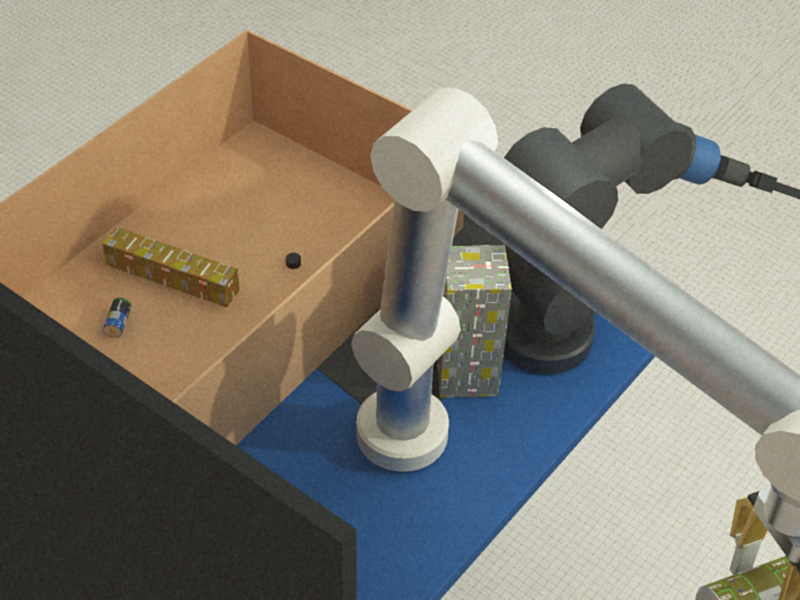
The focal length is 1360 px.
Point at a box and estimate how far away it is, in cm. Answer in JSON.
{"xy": [171, 266], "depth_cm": 183.6}
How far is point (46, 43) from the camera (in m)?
3.513
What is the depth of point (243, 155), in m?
2.063
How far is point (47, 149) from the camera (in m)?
3.228
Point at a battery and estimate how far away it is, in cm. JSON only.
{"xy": [117, 317], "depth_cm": 179.5}
